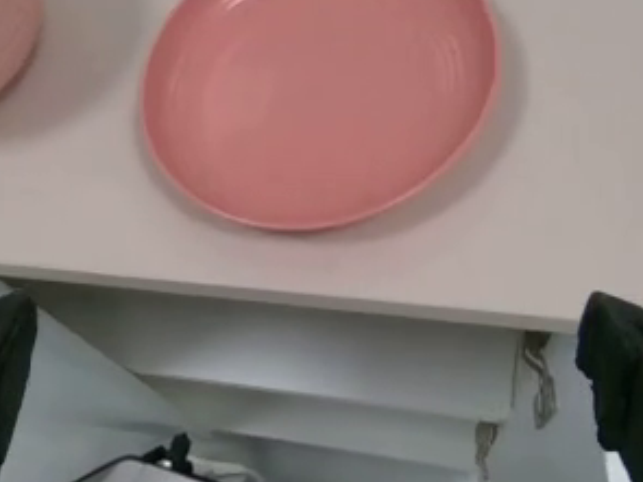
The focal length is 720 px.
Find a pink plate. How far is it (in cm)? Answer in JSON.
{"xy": [321, 73], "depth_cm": 36.0}
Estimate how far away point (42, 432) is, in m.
1.194
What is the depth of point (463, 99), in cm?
32.4
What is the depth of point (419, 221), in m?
0.322
